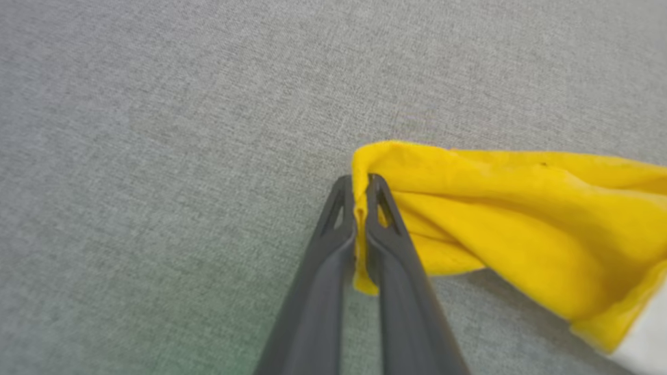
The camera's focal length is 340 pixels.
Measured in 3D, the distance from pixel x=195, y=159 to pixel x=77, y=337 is 63 mm.
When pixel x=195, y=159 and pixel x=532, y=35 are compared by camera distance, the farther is pixel x=532, y=35.
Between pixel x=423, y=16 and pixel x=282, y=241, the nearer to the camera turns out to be pixel x=282, y=241.
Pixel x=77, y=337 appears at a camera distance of 100 mm.
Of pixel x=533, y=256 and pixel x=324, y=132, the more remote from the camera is pixel x=324, y=132.
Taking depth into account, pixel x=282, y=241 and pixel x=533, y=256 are 81 mm apart.
